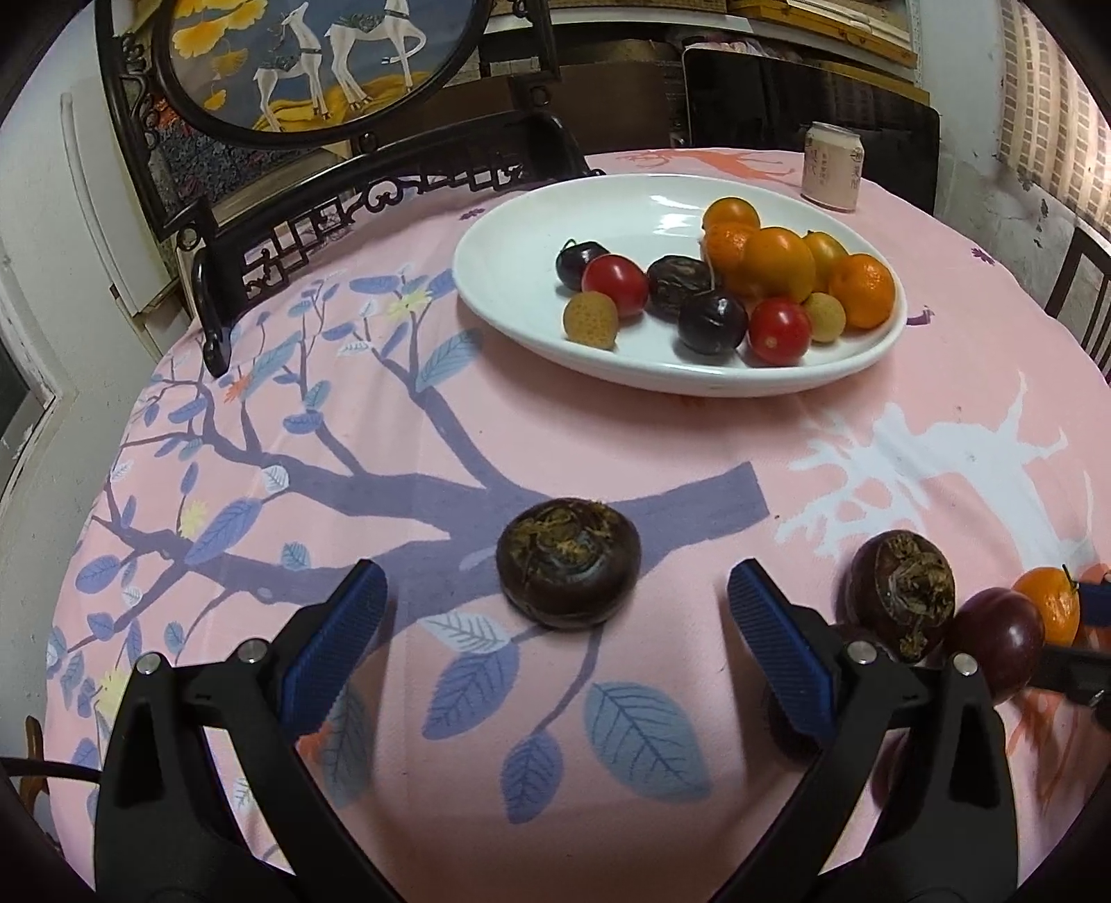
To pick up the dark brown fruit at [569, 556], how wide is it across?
Approximately 0.04 metres
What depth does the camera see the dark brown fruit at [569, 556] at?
Approximately 0.11 metres
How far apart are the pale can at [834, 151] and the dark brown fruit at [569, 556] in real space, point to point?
Approximately 0.44 metres
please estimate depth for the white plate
Approximately 0.28 metres
